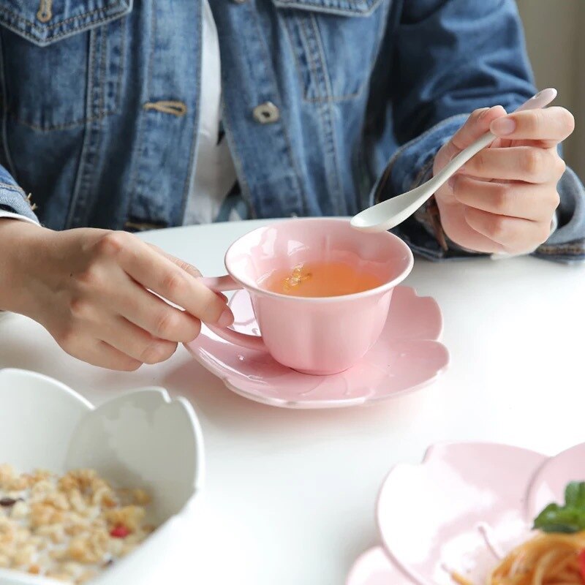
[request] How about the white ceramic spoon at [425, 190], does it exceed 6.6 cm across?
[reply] no
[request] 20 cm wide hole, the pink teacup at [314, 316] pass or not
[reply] yes
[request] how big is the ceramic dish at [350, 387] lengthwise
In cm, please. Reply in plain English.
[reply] About 13.4 cm.
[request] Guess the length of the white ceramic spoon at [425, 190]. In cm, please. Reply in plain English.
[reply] I'd say 13.9 cm.
